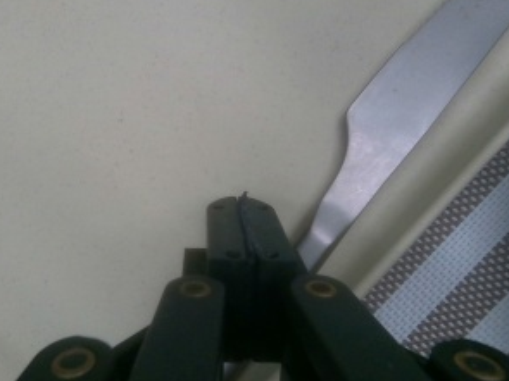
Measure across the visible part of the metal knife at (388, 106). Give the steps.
Actual size ~ 2.0 cm
Edge pixels: (366, 89), (421, 133)
Apparent size = sqrt((421 - 366)**2 + (133 - 89)**2) = 70 px
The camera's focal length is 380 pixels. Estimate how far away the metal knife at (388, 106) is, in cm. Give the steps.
Depth = focal length * actual size / apparent size = 380 * 2.0 / 70 = 10.9 cm
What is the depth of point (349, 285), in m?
0.108
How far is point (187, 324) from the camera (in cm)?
6.2
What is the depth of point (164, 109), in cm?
11.6
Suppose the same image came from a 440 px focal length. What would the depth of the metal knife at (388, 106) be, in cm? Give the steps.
Depth = focal length * actual size / apparent size = 440 * 2.0 / 70 = 12.6 cm
